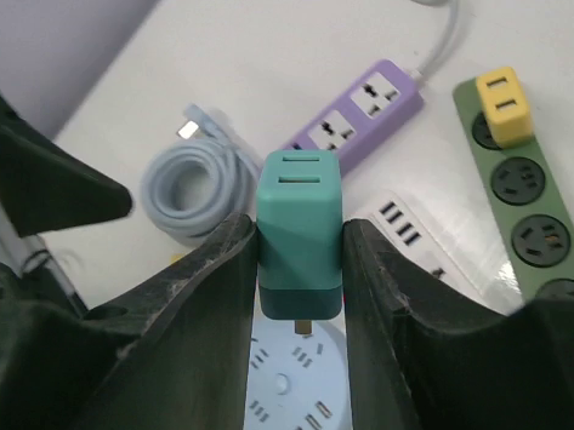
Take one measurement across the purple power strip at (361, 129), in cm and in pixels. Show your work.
Actual span ≈ 5.4 cm
Edge pixels: (336, 101), (376, 146)
Span in pixels = √((376 - 336)² + (146 - 101)²) = 60 px
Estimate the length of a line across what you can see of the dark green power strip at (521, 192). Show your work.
Actual span ≈ 4.4 cm
Edge pixels: (492, 205), (552, 180)
Span in pixels = √((552 - 492)² + (205 - 180)²) = 65 px
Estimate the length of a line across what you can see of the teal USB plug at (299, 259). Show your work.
Actual span ≈ 5.4 cm
Edge pixels: (299, 150), (299, 320)
Span in pixels = 320 - 150 = 170 px
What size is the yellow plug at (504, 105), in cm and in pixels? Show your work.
Actual span ≈ 5.3 cm
Edge pixels: (493, 72), (517, 143)
Span in pixels = √((517 - 493)² + (143 - 72)²) = 75 px
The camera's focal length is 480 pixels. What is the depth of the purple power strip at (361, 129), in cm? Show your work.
Depth = focal length · actual span / span in pixels = 480 · 5.4 / 60 = 43.2 cm
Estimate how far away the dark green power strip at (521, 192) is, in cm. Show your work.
Depth = focal length · actual span / span in pixels = 480 · 4.4 / 65 = 32.5 cm
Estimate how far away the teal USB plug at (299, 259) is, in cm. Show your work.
Depth = focal length · actual span / span in pixels = 480 · 5.4 / 170 = 15.2 cm
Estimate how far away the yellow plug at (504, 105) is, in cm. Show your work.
Depth = focal length · actual span / span in pixels = 480 · 5.3 / 75 = 33.9 cm
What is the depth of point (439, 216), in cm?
38.1
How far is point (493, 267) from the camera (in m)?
0.35
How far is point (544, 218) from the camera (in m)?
0.32
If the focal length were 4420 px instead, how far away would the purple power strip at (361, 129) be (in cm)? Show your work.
Depth = focal length · actual span / span in pixels = 4420 · 5.4 / 60 = 397.8 cm
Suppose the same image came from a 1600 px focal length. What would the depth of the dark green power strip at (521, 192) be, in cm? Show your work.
Depth = focal length · actual span / span in pixels = 1600 · 4.4 / 65 = 108.3 cm
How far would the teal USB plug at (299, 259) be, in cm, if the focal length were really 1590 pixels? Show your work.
Depth = focal length · actual span / span in pixels = 1590 · 5.4 / 170 = 50.5 cm
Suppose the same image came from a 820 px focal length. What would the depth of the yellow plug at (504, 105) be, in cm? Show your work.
Depth = focal length · actual span / span in pixels = 820 · 5.3 / 75 = 57.9 cm
